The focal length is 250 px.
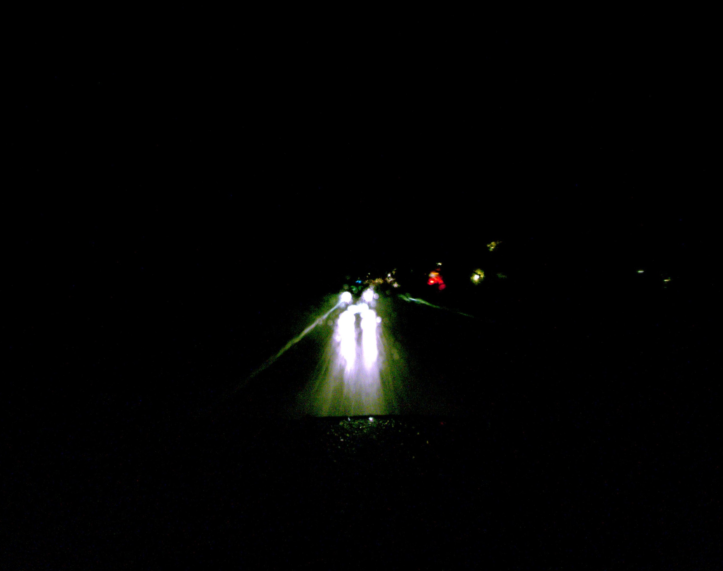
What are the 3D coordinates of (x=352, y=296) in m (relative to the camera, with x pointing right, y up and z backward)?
(-0.65, -0.53, -16.27)

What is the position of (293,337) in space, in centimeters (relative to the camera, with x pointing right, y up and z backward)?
(-208, -146, -757)

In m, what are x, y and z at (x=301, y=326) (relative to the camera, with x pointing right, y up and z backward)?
(-2.38, -1.49, -9.78)

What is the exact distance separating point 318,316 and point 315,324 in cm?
225

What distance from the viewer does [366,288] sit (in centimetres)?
1920

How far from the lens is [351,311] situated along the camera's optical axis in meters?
16.2

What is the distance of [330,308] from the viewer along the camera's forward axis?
17508mm

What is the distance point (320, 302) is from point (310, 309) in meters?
4.45

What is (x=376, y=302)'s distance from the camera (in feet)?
73.1

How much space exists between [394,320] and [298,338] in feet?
16.3

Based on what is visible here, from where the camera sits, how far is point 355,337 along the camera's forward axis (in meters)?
8.12

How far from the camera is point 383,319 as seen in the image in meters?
12.1

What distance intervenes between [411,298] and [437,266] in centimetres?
644

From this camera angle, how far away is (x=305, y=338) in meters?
8.39

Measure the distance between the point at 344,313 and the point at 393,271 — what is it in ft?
146

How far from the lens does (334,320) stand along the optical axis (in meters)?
12.3

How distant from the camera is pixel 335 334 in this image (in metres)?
8.77

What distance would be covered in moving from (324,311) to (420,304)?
7.29 meters
